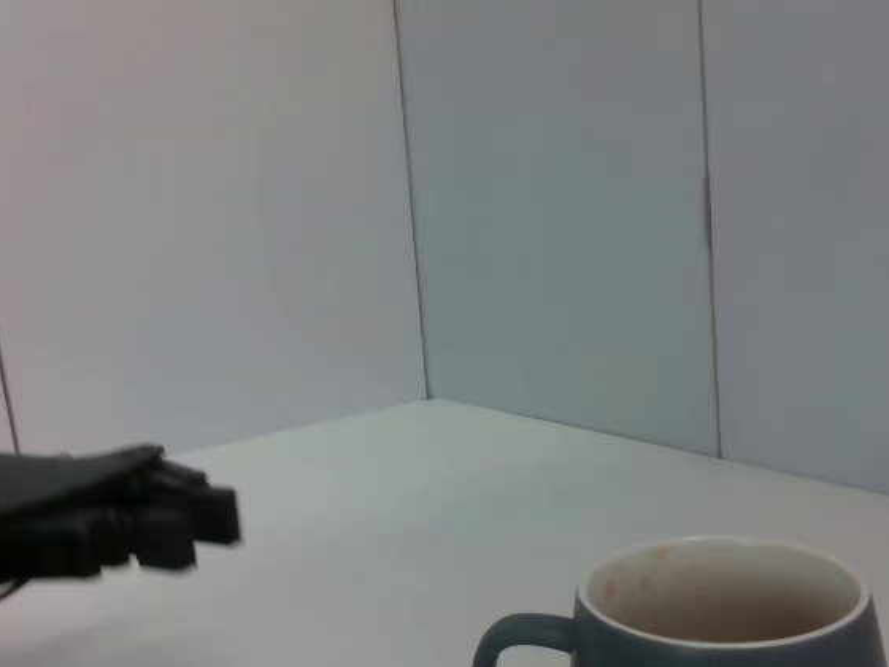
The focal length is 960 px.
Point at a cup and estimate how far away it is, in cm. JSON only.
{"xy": [719, 650], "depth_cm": 24.3}
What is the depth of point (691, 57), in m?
0.655
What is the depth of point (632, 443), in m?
0.759
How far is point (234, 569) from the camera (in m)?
0.570
